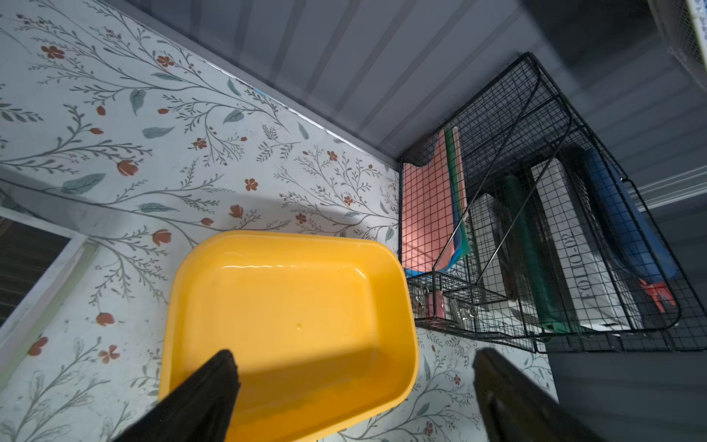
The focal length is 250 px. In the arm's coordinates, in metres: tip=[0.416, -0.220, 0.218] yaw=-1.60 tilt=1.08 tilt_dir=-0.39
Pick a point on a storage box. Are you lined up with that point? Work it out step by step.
Storage box: at (291, 307)
Going straight down, the gripper lands at: (241, 363)
Gap right in the picture: about 0.041 m
Gap up in the picture: about 0.053 m
Picture right, in the arm's axes = (cos(yaw), sin(yaw)) = (cos(-1.60), sin(-1.60)) = (-0.029, -1.000)
Picture up, in the arm's axes = (-sin(yaw), cos(yaw)) = (1.000, -0.029)
Move = gap right * picture right + gap up * picture up = 0.041 * (-0.029, -1.000) + 0.053 * (1.000, -0.029) = (0.052, -0.043) m
Goal = tip + move = (0.416, -0.220) + (0.052, -0.043) = (0.468, -0.263) m
Length of the move = sqrt(0.052^2 + (-0.043)^2) = 0.067 m
Lined up (within 0.02 m)? 0.067 >= 0.02, so no
